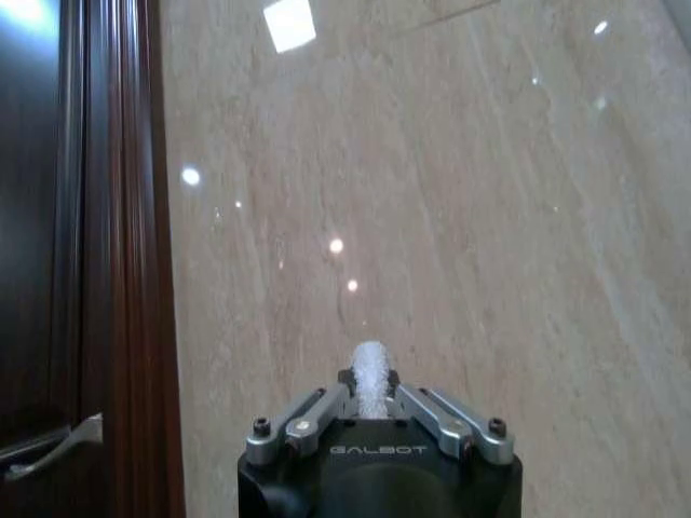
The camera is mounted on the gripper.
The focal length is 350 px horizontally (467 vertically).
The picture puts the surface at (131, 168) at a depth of 335 mm.
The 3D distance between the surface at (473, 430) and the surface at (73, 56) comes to 700 mm.
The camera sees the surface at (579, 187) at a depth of 297 mm.
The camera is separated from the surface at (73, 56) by 548 mm.
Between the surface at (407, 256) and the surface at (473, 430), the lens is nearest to the surface at (473, 430).
